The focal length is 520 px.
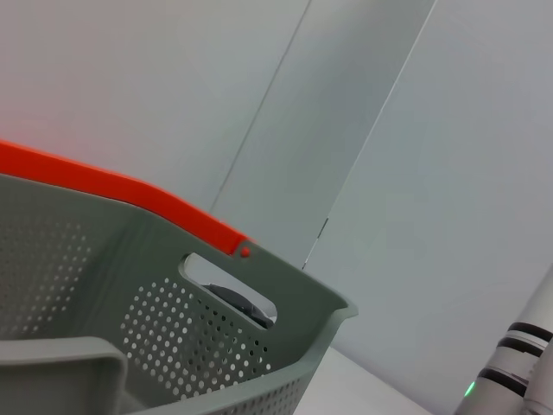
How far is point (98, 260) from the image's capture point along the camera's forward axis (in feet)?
1.643

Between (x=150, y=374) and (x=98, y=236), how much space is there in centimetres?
13.9

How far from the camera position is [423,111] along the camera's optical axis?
94.3cm

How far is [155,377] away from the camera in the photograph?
496mm

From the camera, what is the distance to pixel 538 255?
841 mm

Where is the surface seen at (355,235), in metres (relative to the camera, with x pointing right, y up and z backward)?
(0.160, -0.046, -0.995)

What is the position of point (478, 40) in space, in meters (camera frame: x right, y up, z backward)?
(0.352, 0.291, -0.904)

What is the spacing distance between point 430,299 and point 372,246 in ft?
0.450

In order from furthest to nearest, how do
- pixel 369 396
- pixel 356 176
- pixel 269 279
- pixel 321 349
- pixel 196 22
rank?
pixel 356 176, pixel 369 396, pixel 196 22, pixel 269 279, pixel 321 349

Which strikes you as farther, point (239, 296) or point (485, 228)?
point (485, 228)

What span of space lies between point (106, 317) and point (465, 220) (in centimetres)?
62.8

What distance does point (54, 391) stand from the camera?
163 mm

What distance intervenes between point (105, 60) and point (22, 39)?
0.260ft

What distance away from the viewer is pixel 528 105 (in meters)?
0.866

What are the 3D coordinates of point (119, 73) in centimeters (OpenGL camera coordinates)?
(-13.9, 12.6, -48.6)

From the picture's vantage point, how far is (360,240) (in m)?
0.988

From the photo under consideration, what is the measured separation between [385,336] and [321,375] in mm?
195

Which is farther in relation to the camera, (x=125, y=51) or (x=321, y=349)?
(x=125, y=51)

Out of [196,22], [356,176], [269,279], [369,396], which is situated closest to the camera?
[269,279]

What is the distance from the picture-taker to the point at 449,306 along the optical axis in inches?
35.32

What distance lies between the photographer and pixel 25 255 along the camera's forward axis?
17.29 inches

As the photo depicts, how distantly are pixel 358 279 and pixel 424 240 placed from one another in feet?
0.468
